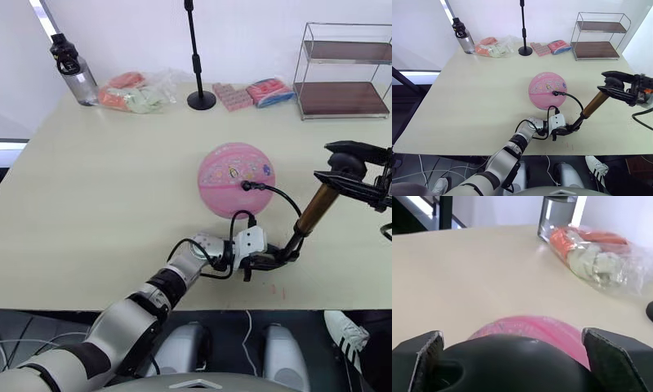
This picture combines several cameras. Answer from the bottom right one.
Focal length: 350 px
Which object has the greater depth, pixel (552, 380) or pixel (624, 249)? Pixel (624, 249)
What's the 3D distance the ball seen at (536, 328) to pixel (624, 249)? Around 557 mm
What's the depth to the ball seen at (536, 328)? Around 300 mm
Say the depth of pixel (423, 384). Around 72 mm
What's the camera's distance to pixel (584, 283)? Around 743 mm
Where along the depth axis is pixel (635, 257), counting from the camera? Around 735 mm
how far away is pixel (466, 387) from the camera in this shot Around 69 mm
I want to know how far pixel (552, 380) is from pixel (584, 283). Around 681 mm
